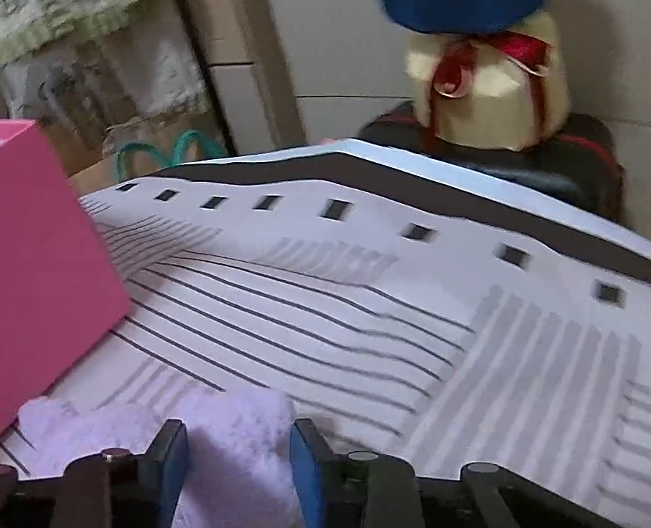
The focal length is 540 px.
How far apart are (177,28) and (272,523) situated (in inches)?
46.31

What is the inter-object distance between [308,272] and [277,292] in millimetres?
21

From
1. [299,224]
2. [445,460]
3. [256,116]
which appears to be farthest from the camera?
[256,116]

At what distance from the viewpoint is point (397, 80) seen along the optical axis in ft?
2.80

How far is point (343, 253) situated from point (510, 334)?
10.0 centimetres

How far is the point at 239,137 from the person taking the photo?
1.27m

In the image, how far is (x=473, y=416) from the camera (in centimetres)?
19.2

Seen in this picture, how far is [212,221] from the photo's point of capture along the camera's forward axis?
35.0 cm

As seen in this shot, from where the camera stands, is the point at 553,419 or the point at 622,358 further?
the point at 622,358

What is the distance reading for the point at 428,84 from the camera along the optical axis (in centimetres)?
59.6

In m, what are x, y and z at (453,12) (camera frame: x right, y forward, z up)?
(0.136, 0.503, 0.252)

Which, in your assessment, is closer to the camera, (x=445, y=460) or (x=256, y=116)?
(x=445, y=460)

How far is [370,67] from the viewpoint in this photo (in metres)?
0.86

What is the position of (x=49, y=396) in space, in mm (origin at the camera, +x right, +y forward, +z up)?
(-132, 236, -63)

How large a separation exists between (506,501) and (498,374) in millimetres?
128

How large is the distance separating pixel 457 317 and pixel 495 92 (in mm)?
408

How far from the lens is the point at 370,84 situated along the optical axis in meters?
0.88

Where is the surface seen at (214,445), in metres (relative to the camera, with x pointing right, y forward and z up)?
(-0.028, 0.136, -0.048)

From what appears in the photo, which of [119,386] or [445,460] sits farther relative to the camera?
[119,386]

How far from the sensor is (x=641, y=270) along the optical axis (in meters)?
0.26

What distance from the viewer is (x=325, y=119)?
97.0 cm

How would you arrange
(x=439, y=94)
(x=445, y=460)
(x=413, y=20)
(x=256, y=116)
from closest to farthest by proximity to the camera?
(x=445, y=460) → (x=413, y=20) → (x=439, y=94) → (x=256, y=116)

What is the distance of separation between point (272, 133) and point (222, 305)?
1.00m
